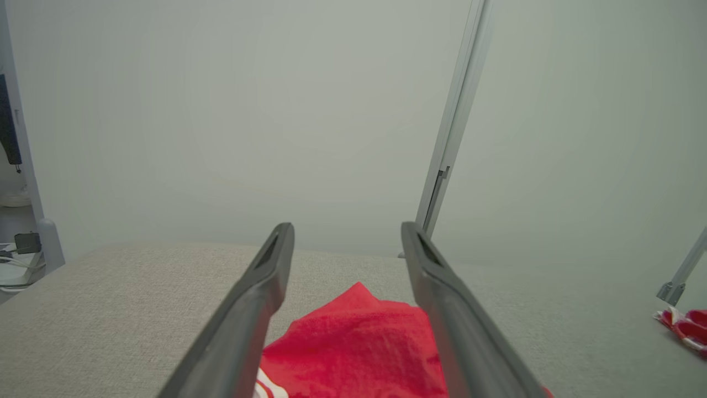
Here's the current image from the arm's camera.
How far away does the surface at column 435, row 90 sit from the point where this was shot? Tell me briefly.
Somewhere near 64.6 centimeters.
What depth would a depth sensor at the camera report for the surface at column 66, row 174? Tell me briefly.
58.9 centimeters or so.
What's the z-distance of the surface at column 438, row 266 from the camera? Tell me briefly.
Around 7.8 centimeters.
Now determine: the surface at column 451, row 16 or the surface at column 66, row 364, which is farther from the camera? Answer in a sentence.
I think the surface at column 451, row 16.
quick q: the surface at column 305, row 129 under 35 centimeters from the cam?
no
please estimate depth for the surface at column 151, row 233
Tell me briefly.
66.0 centimeters, roughly.
